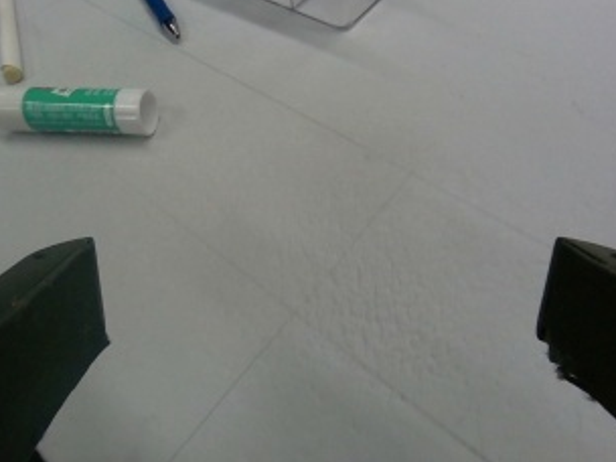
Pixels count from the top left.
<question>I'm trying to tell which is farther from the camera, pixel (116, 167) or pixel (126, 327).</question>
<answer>pixel (116, 167)</answer>
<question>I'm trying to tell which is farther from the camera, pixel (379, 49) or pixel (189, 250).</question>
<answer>pixel (379, 49)</answer>
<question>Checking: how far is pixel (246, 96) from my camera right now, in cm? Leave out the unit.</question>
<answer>25.9</answer>
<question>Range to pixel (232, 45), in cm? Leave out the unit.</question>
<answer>28.3</answer>
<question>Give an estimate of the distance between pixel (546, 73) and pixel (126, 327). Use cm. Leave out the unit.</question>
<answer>25.8</answer>
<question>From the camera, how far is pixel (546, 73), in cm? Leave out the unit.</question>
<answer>25.2</answer>
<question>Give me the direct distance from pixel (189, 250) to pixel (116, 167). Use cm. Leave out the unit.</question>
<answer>7.2</answer>
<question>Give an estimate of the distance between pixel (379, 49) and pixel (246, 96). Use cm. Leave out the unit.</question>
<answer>8.7</answer>
